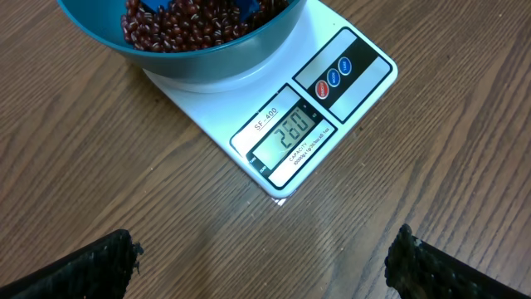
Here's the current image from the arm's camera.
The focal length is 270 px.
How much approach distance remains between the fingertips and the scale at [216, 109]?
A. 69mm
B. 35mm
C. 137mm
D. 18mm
C
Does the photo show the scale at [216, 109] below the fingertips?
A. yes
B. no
B
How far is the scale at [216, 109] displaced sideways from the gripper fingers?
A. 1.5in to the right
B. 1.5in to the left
B
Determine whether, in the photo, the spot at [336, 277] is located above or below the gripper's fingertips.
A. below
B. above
A
